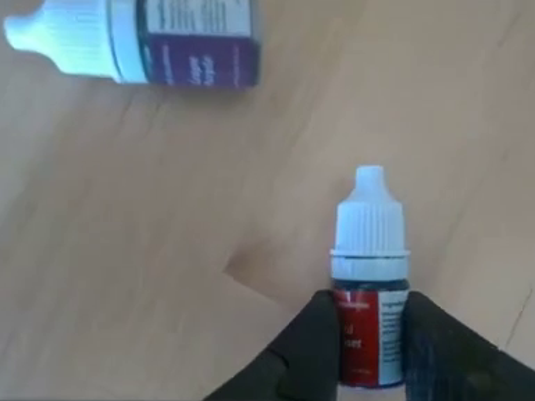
Operator: The white pointed cap at pixel (61, 32) doesn't move. Which direction in the frame, up or down, does the small red-labelled bottle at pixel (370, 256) have to travel to reach it?
Robot: up
Operator: Relative to the white pointed cap at pixel (61, 32), which way is the small red-labelled bottle in the photo: right or left?
Robot: right
Operator: Does the small red-labelled bottle measure narrower than 2 in?
Robot: yes
